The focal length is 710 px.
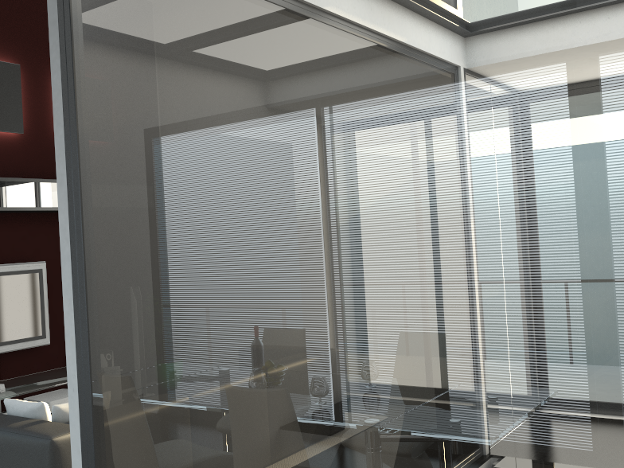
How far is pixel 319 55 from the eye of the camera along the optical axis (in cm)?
165

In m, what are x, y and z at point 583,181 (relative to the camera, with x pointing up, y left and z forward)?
(0.10, -0.51, 1.33)

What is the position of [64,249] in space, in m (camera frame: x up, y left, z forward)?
(-0.05, 0.78, 2.20)

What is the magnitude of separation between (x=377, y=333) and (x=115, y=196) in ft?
3.06

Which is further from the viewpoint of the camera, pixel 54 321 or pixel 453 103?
pixel 54 321

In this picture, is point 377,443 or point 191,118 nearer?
point 377,443

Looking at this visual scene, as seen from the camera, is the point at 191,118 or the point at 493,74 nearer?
the point at 493,74

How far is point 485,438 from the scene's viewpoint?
4.77 ft

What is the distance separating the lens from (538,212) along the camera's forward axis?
54.2 inches

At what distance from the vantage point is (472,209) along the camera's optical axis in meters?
1.45

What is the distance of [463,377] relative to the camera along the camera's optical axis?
4.84 feet

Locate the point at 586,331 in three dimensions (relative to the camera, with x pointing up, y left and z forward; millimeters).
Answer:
(-183, -515, 1336)

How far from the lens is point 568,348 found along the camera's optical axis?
4.44 ft

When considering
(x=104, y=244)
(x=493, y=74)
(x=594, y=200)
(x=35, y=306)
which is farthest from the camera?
(x=35, y=306)

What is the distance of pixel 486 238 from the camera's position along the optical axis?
1.44m

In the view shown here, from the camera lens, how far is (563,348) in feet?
4.46

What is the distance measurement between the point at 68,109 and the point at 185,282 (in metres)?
0.71

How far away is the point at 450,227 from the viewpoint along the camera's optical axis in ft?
4.86

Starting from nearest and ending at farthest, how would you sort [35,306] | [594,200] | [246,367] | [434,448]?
[594,200] < [434,448] < [246,367] < [35,306]

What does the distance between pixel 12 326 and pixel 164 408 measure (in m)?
5.07

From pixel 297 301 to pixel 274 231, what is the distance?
182 millimetres

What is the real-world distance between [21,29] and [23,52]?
23 cm

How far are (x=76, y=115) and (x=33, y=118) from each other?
17.4 feet
